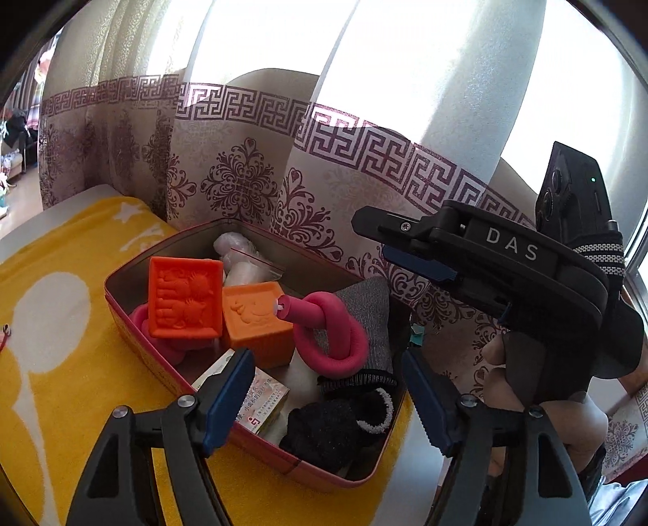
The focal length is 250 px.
Question: Compute the depth difference, the grey sock @ 365,304 minus the small printed carton @ 263,401. Answer in cm.
Answer: Roughly 7.3 cm farther from the camera.

Question: Compute the depth difference, the point at 385,294 minus the knotted pink foam tube @ 332,332. Answer in cm.
Answer: Roughly 5.4 cm farther from the camera.

Question: Compute the depth difference, the patterned curtain @ 243,162 minus the black knitted ball @ 324,433. Answer in cm.
Answer: Roughly 18.3 cm farther from the camera.

Question: Compute the depth difference, the point at 186,287 minus the point at 443,418. Answer in cm.
Answer: Roughly 8.1 cm farther from the camera.

